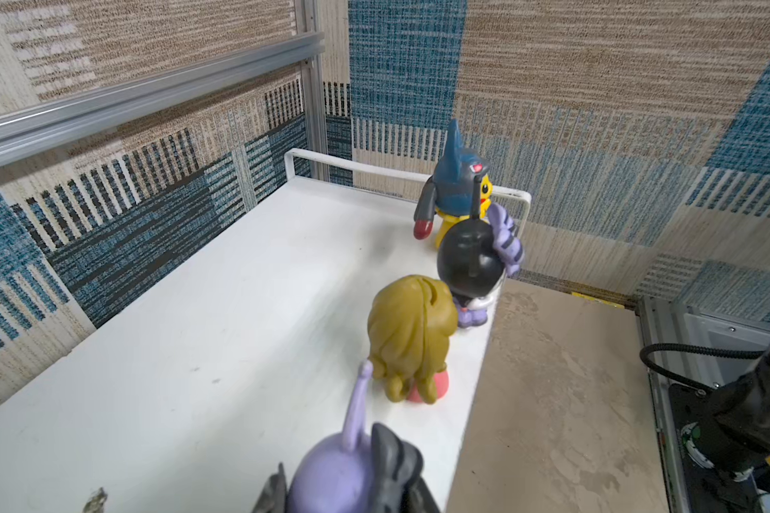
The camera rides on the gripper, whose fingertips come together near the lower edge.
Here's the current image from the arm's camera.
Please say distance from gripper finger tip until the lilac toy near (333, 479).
1.7 centimeters from the fingertips.
